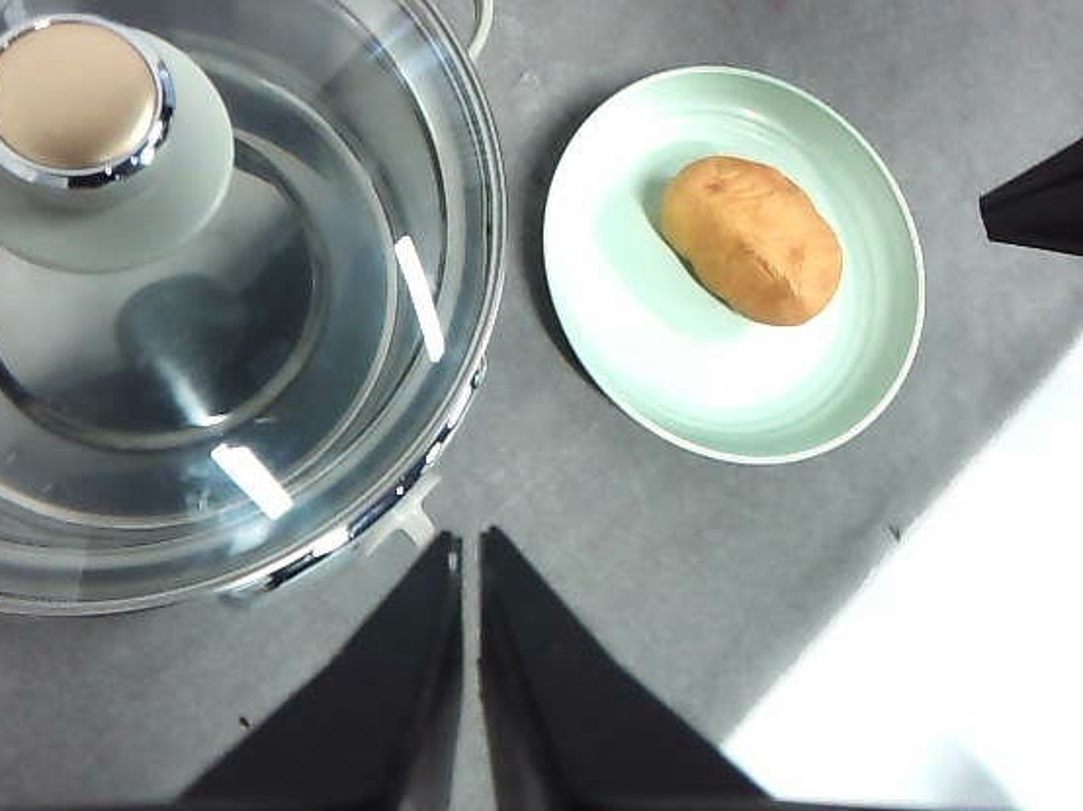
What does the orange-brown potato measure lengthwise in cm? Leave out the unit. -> 9.5
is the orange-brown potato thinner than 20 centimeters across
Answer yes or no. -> Yes.
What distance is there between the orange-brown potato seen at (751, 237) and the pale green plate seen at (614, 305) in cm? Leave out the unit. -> 7.3
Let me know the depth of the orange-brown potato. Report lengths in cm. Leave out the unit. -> 42.0
